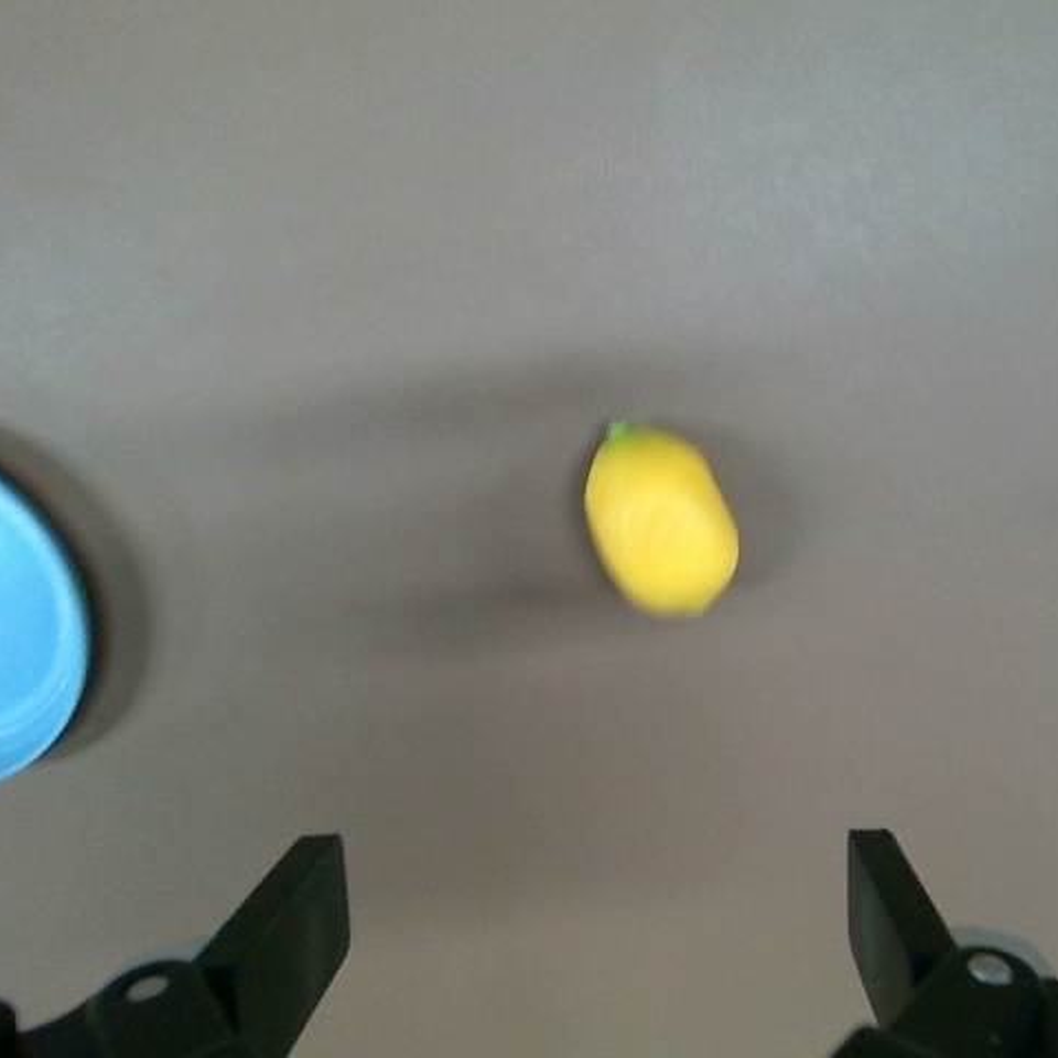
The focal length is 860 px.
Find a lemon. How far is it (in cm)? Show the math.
Position in the image: (662, 527)
Endpoints: (613, 424), (701, 611)
Apparent size = √((701 − 613)² + (611 − 424)²) = 207 px
Physical size ≈ 9.4 cm
Depth = focal length × physical size / apparent size = 860 × 9.4 / 207 = 39.1 cm
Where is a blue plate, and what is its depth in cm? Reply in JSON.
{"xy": [16, 600], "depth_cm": 42.7}
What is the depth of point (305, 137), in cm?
37.0
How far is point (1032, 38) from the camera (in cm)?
34.7
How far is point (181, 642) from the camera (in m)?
0.443
